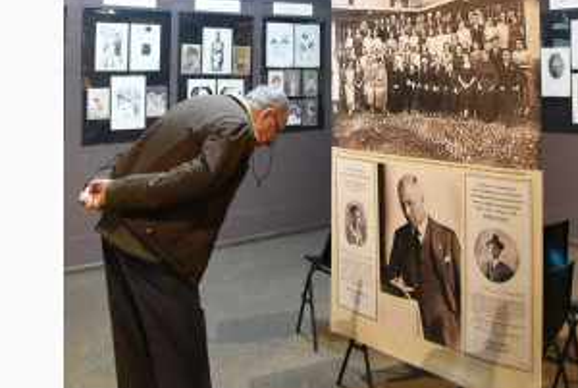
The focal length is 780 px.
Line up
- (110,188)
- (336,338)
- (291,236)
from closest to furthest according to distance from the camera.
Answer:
(110,188) → (336,338) → (291,236)

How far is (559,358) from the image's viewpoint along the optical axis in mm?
3448

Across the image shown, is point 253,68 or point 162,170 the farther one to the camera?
point 253,68

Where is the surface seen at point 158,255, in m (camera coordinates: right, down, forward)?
(-0.46, 0.22, 2.92)

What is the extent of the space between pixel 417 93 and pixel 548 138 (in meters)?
4.26

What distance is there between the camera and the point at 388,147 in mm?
3225

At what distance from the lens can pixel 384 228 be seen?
3.29 metres

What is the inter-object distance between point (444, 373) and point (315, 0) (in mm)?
5332

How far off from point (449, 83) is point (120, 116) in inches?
169

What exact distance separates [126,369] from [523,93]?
1.80 meters

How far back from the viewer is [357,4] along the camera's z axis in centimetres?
325

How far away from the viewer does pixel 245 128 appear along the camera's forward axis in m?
2.85

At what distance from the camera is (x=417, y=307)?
10.4ft

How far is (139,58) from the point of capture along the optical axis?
6678 mm

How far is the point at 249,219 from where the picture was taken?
7568mm

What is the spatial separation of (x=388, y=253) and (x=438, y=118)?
653 millimetres

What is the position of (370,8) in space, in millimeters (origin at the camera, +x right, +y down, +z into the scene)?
(334, -764, 3185)

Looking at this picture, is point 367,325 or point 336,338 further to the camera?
point 336,338

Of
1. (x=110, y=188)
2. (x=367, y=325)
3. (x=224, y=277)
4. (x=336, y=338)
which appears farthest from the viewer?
(x=224, y=277)

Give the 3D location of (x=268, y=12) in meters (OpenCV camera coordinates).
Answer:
(-0.20, -1.72, 7.44)

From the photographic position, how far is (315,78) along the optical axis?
7846 mm

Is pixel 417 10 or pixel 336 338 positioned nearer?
pixel 417 10

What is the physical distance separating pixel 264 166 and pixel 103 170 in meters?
4.37
